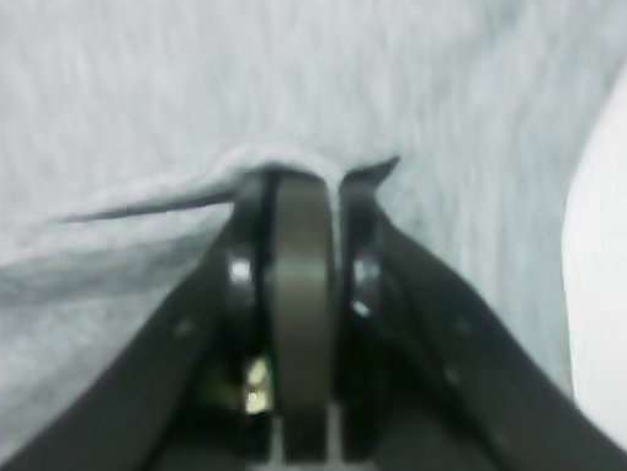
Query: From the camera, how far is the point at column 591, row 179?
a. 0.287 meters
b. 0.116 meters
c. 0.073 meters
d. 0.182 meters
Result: d
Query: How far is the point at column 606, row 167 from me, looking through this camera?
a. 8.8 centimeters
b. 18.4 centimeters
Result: b
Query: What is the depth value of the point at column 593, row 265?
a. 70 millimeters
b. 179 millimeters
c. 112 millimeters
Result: b
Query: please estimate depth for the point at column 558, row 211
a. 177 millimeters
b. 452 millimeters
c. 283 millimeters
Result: a
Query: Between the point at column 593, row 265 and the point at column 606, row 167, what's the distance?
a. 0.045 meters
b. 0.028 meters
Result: b
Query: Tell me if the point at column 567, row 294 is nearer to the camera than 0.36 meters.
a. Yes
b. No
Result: a
